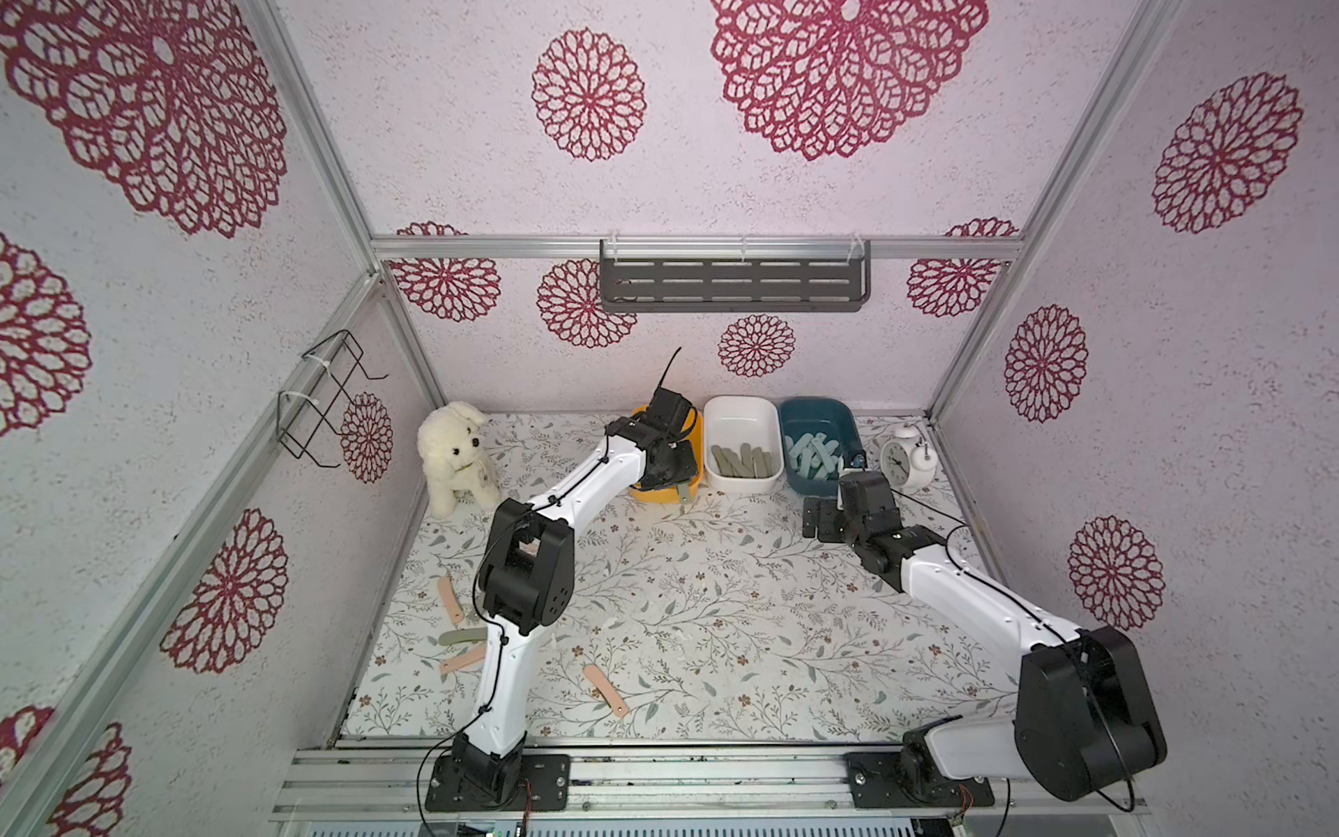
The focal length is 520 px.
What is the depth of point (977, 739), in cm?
56.9
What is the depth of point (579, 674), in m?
0.86
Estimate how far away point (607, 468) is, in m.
0.65
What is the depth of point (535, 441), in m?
1.19
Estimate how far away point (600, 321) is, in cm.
109.2
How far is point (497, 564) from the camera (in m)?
0.58
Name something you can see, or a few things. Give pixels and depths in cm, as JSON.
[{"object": "white plush dog toy", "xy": [457, 469], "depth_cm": 96.6}]
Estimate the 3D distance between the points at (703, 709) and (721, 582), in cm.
22.4
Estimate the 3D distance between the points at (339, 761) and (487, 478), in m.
0.51
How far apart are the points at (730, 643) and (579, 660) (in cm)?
25.7
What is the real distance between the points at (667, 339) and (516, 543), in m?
0.66
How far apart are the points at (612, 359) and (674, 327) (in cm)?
16.0
